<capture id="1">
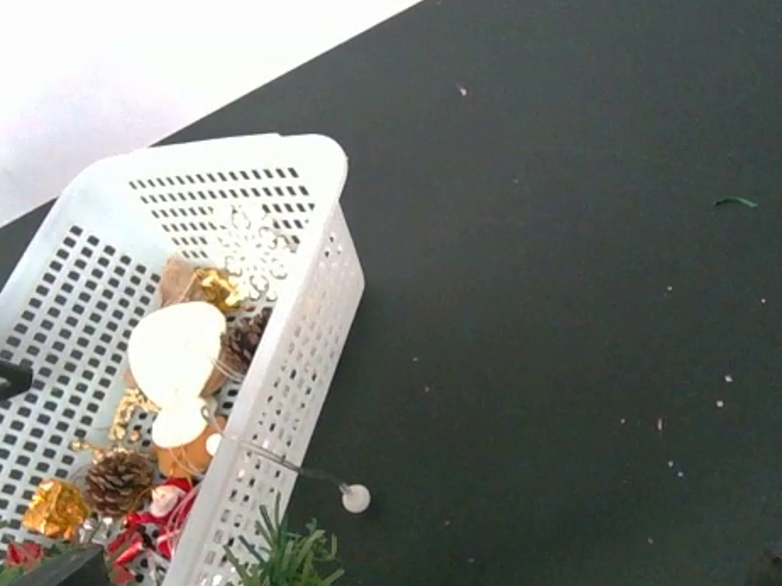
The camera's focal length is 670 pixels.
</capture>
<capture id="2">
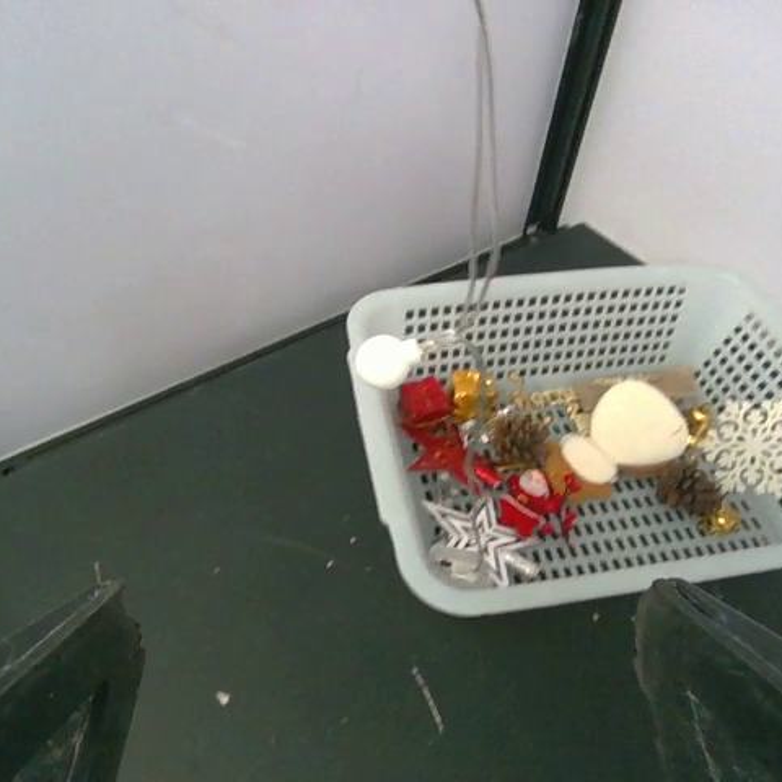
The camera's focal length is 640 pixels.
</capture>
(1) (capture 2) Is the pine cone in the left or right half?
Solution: right
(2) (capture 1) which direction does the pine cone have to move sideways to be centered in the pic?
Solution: right
